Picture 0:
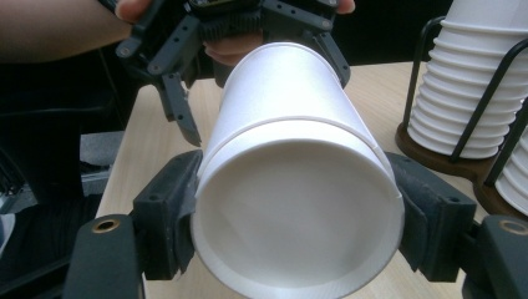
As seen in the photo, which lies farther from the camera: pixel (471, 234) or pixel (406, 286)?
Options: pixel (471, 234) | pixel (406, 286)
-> pixel (406, 286)
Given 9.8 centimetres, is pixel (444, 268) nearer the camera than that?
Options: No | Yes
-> Yes
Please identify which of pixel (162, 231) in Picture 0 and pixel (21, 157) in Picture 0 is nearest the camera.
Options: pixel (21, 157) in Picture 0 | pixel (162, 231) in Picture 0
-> pixel (162, 231) in Picture 0
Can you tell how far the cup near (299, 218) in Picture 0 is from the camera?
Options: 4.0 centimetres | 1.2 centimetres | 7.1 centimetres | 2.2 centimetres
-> 7.1 centimetres
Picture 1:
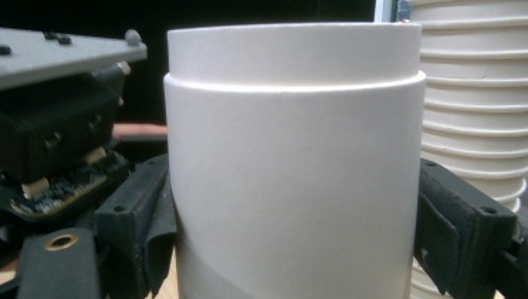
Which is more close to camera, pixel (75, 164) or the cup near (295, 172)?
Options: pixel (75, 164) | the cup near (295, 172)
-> the cup near (295, 172)
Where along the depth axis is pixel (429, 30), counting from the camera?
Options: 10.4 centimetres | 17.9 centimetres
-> 17.9 centimetres
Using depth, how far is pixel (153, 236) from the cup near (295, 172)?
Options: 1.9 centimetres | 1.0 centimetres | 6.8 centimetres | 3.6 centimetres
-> 3.6 centimetres
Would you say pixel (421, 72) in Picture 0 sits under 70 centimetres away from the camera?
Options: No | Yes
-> Yes
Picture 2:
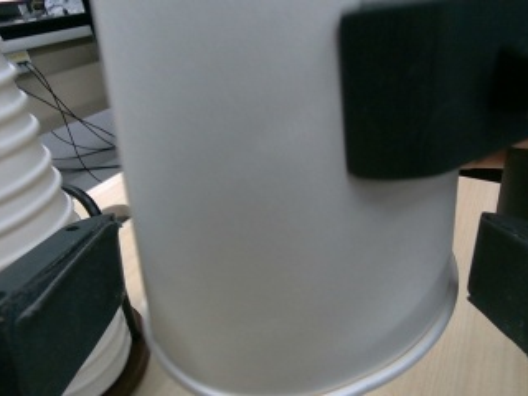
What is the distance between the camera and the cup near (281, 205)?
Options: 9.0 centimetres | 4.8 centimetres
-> 4.8 centimetres
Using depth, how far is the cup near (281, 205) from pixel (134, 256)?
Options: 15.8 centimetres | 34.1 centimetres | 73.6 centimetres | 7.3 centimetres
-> 34.1 centimetres
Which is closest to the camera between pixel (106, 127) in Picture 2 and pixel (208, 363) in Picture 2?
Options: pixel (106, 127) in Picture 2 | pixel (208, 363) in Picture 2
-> pixel (208, 363) in Picture 2
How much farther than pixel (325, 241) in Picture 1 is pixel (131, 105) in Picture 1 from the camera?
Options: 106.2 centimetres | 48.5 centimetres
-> 106.2 centimetres
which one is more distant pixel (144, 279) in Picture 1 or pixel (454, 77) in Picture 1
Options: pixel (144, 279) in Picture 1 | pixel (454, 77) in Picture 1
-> pixel (454, 77) in Picture 1
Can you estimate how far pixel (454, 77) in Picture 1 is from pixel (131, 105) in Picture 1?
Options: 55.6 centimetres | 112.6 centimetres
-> 112.6 centimetres
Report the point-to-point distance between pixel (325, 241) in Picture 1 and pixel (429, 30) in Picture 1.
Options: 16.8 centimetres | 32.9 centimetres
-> 16.8 centimetres
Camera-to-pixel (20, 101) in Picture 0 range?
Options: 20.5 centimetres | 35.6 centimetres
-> 35.6 centimetres
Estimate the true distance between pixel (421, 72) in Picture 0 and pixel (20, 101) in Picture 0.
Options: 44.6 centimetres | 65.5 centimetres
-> 65.5 centimetres
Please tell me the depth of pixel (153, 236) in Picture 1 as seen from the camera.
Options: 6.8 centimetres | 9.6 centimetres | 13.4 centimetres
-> 6.8 centimetres
